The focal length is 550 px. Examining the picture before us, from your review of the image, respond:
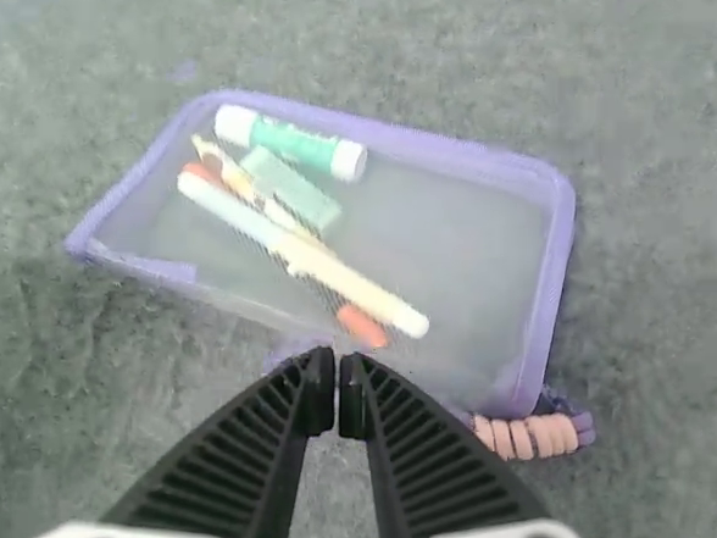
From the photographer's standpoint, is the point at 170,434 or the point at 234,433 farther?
the point at 170,434

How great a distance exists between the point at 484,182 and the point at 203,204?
146 mm

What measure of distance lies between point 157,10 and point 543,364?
12.76 inches

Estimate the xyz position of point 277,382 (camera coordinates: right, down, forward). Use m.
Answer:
(-0.017, 0.024, 0.118)

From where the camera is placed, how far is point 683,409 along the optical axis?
0.756 ft

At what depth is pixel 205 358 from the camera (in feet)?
0.84

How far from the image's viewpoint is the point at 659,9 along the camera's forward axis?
1.127 feet

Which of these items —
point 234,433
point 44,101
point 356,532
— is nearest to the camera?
point 234,433

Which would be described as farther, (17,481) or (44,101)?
(44,101)

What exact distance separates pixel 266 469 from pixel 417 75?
0.928 feet

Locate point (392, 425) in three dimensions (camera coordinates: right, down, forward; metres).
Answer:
(0.007, 0.030, 0.106)

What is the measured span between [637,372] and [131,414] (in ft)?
0.73

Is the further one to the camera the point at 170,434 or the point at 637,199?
the point at 637,199

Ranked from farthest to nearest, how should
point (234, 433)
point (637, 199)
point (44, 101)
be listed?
point (44, 101)
point (637, 199)
point (234, 433)

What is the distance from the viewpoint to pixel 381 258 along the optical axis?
27.4 centimetres

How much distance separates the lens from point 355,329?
0.26m

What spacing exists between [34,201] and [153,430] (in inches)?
5.76

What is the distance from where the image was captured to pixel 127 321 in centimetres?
26.6

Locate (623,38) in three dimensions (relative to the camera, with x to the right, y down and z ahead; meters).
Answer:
(0.162, -0.141, 0.333)

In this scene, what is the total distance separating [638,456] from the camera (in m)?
0.22

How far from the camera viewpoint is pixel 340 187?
0.29 meters

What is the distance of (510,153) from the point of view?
0.30m

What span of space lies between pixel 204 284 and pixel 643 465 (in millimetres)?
212
